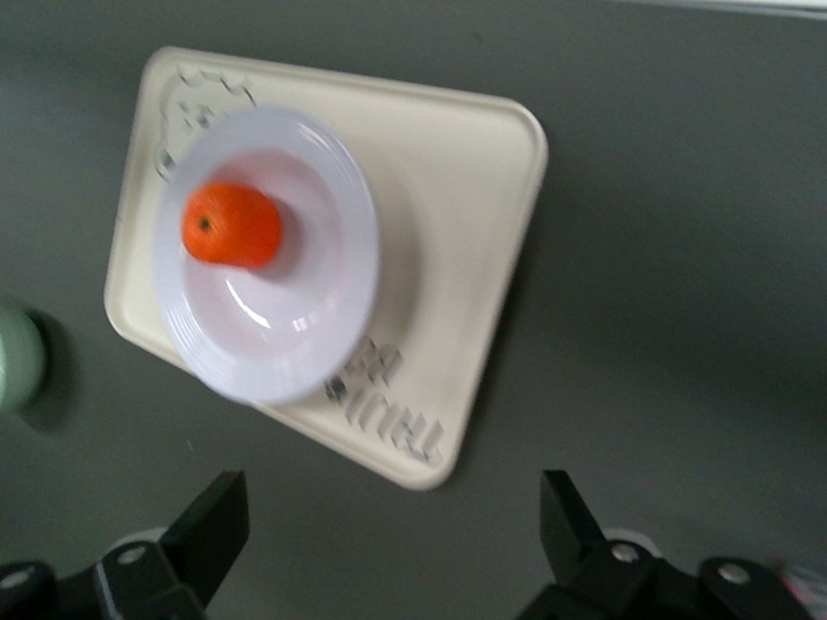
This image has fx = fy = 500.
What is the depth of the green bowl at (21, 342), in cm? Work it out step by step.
True size ≈ 10.2 cm
Edges: (22, 310), (22, 404)
Size in the image = 404 − 310 = 94 px
Depth = focal length × true size ÷ size in the image = 500 × 10.2 ÷ 94 = 54.3 cm
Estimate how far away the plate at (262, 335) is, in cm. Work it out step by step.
True size ≈ 23.7 cm
Edges: (266, 107), (266, 402)
Size in the image = 402 − 107 = 295 px
Depth = focal length × true size ÷ size in the image = 500 × 23.7 ÷ 295 = 40.2 cm
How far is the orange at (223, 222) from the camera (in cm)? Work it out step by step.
True size ≈ 7.1 cm
Edges: (182, 218), (281, 230)
Size in the image = √((281 − 182)² + (230 − 218)²) = 100 px
Depth = focal length × true size ÷ size in the image = 500 × 7.1 ÷ 100 = 35.5 cm
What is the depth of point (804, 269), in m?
0.263
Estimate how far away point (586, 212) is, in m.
0.309
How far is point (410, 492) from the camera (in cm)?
36.6
